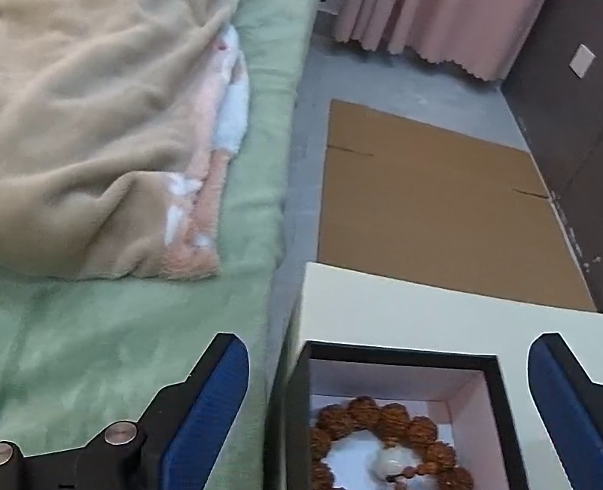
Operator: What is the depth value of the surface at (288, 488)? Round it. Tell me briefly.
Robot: Depth: 17 cm.
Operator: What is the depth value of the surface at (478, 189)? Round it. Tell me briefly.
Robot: Depth: 118 cm.
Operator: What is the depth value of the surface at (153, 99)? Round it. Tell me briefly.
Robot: Depth: 35 cm.
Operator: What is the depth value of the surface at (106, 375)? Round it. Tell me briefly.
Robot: Depth: 24 cm.
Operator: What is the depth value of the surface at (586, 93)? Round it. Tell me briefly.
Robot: Depth: 111 cm.
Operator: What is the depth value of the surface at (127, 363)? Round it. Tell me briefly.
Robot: Depth: 25 cm.
